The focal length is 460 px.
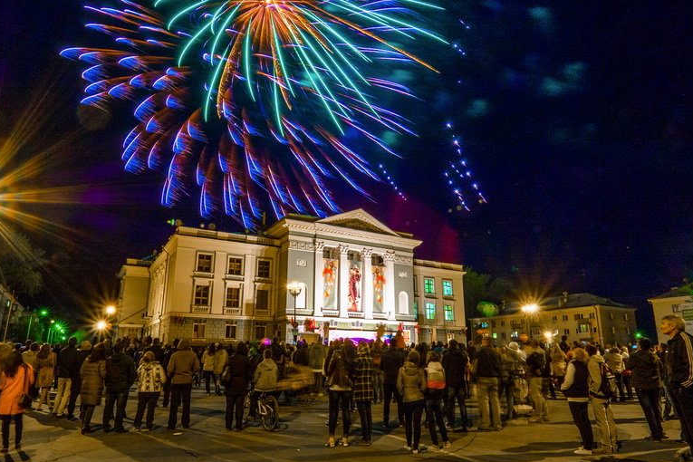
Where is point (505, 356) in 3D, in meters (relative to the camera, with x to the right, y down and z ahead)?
(3.74, 2.99, 10.81)

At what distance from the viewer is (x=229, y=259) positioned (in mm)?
44122

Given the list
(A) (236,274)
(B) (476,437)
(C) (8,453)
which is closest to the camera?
(C) (8,453)

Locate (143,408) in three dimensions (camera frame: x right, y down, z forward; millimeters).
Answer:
(-4373, 3839, 9785)

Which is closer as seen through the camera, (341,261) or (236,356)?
(236,356)

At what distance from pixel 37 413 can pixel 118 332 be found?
4966 cm

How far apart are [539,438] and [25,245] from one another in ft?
200

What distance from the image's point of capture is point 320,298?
43.8 metres

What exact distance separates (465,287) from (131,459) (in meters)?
74.6

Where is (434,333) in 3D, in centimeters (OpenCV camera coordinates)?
(983, 1162, 5123)

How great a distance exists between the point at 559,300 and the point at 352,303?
50.1m

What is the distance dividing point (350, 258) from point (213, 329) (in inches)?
587

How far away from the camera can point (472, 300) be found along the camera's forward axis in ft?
255

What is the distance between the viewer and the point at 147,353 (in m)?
9.15

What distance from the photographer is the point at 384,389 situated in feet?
32.1

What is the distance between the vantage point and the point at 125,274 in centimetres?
5686

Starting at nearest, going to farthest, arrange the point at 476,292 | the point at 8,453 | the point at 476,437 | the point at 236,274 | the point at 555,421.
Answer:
the point at 8,453, the point at 476,437, the point at 555,421, the point at 236,274, the point at 476,292

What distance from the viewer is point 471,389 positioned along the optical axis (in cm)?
1546

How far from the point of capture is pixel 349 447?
311 inches

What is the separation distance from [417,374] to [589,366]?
10.6ft

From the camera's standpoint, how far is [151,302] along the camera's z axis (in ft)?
174

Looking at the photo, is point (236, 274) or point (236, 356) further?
point (236, 274)

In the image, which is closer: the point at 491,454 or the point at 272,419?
the point at 491,454
